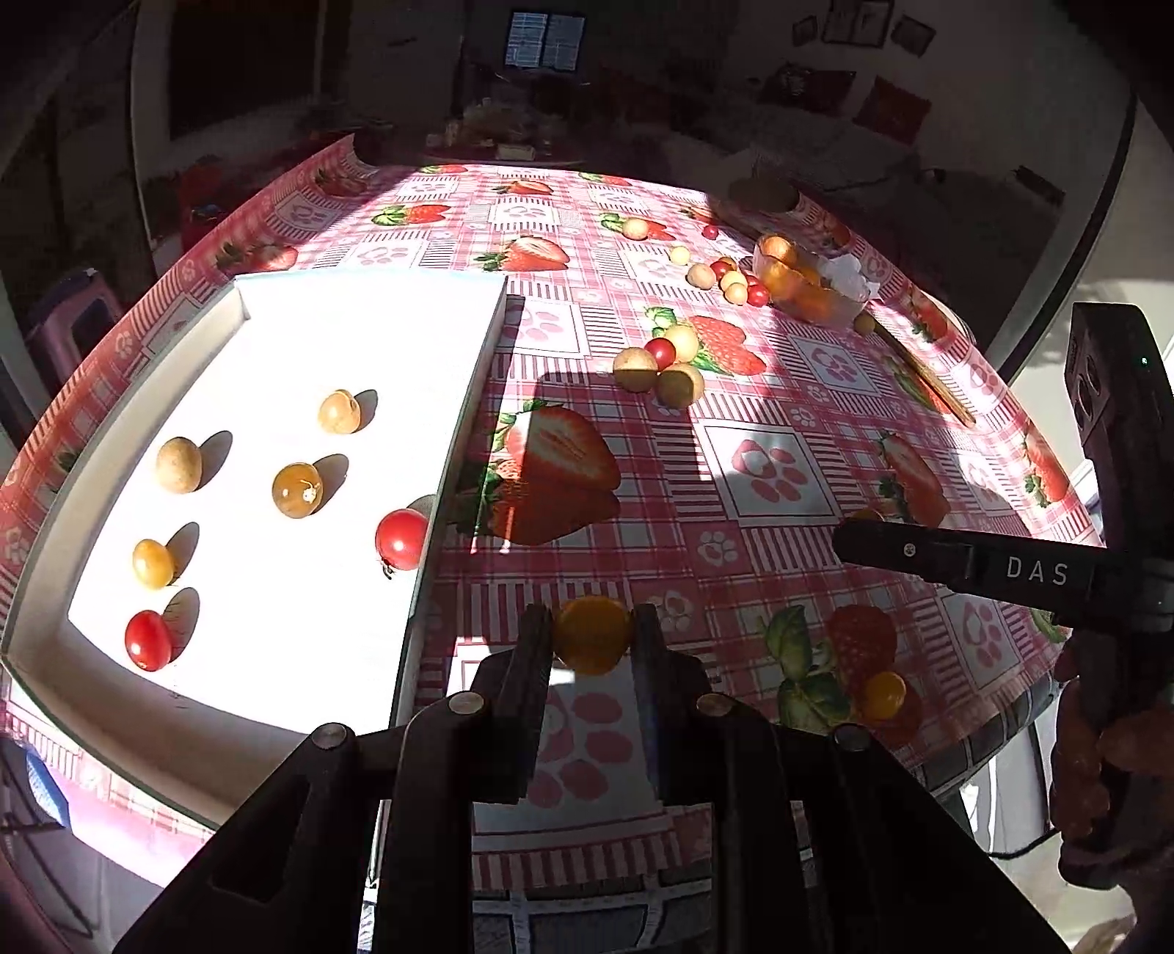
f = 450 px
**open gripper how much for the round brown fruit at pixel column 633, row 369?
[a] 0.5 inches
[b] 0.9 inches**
[b]

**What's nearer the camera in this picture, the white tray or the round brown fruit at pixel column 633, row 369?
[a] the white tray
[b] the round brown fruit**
[a]

